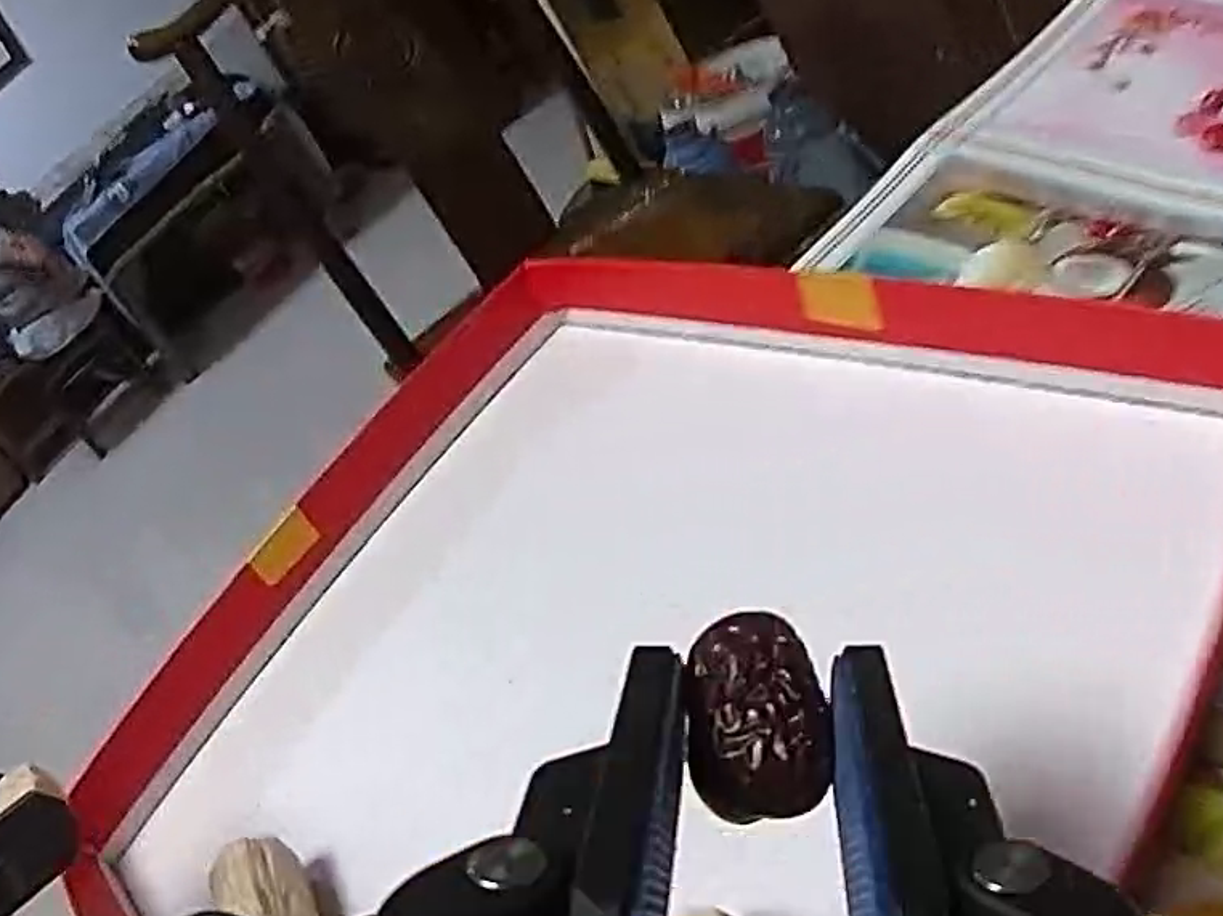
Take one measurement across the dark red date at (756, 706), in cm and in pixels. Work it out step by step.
Actual span ≈ 2.7 cm
Opposite edges: (750, 612), (765, 820)
Span in the image = √((765 − 750)² + (820 − 612)²) = 209 px
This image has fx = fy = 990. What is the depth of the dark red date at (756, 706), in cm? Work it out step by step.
Depth = focal length × actual span ÷ span in the image = 990 × 2.7 ÷ 209 = 12.8 cm
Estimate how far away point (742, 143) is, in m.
1.689
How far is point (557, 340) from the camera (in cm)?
34.8
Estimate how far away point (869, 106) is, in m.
1.650
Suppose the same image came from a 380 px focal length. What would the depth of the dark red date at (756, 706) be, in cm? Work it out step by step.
Depth = focal length × actual span ÷ span in the image = 380 × 2.7 ÷ 209 = 4.9 cm
